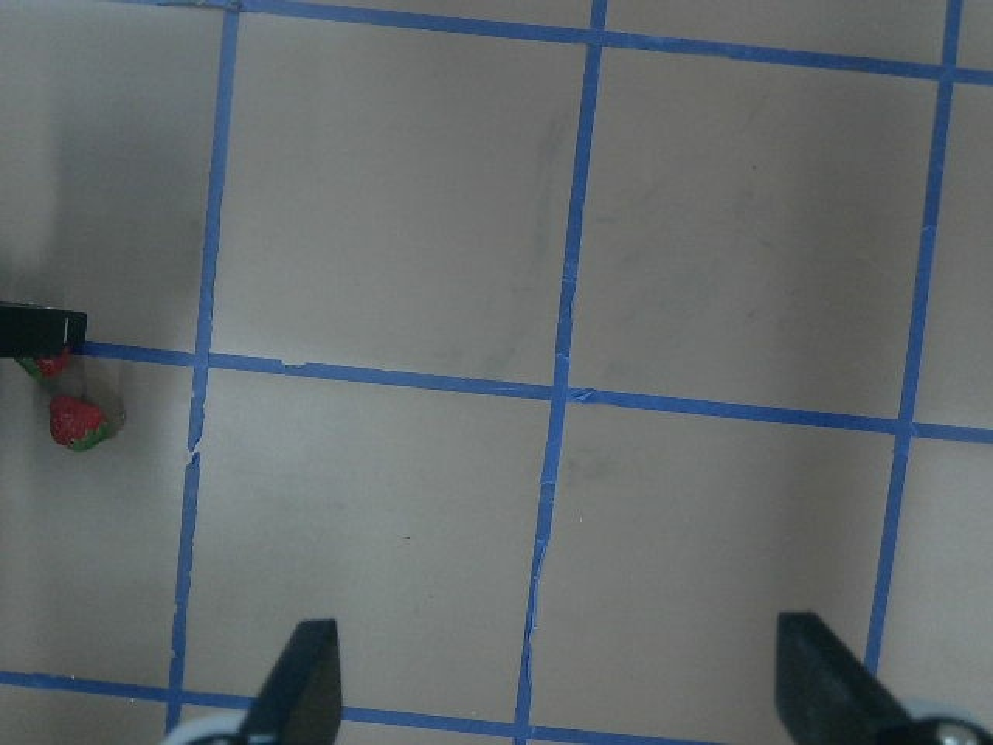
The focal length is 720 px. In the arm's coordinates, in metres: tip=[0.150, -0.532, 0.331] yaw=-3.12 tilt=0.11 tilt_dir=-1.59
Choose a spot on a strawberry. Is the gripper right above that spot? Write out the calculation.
Strawberry: at (78, 426)
Going straight down, the gripper lands at: (520, 463)
Error right in the picture ≈ -0.284 m
Error up in the picture ≈ 0.035 m
Picture right, in the arm's axes = (cos(yaw), sin(yaw)) = (cos(-3.12), sin(-3.12)) = (-1.000, -0.022)
Picture up, in the arm's axes = (-sin(yaw), cos(yaw)) = (0.022, -1.000)
Move = error right * picture right + error up * picture up = -0.284 * (-1.000, -0.022) + 0.035 * (0.022, -1.000) = (0.285, -0.029) m
New position = tip + move = (0.150, -0.532) + (0.285, -0.029) = (0.435, -0.561) m
Distance to move = sqrt(0.285^2 + (-0.029)^2) = 0.286 m
Lined up (within 0.02 m)? 0.286 >= 0.02, so no
